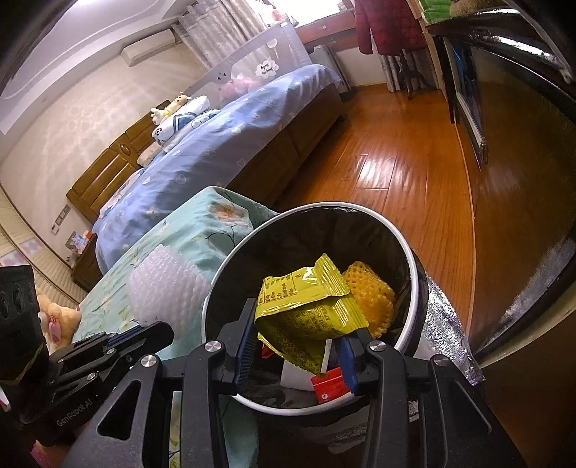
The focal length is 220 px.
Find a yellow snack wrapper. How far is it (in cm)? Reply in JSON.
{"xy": [305, 307], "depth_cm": 9.7}
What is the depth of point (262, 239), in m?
0.26
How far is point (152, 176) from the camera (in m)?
0.63
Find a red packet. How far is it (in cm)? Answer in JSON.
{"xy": [331, 387], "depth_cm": 17.7}
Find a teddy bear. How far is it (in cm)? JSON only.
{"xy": [158, 116], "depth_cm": 137.8}
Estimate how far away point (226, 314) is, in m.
0.23
